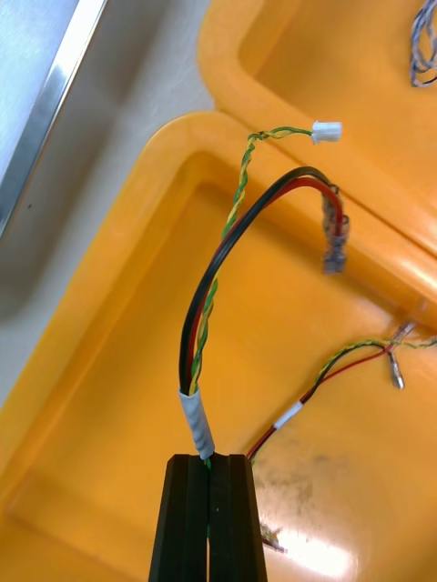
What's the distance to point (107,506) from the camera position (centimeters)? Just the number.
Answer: 24.6
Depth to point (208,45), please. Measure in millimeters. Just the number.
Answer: 131
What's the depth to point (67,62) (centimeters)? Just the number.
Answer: 16.4
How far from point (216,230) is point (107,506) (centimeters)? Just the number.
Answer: 20.2
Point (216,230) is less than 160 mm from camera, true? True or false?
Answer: false
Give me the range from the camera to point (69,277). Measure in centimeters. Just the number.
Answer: 21.8
